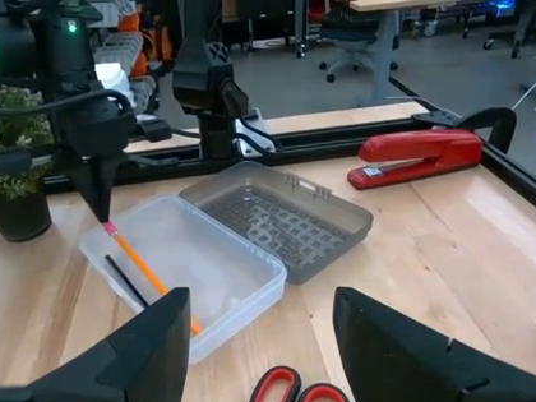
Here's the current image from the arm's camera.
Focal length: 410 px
- is the dark pencil at column 110, row 260 sitting to the right of the fingers?
1. No
2. Yes
- 1.
- Is it true that advancing the gripper 700 mm would make its fingertips undershoot the dark pencil at column 110, row 260?
1. No
2. Yes
- 1.
- To sit in the horizontal centre of the image, should the orange pencil at column 110, row 227 move right or left?
1. right
2. left
- 1.
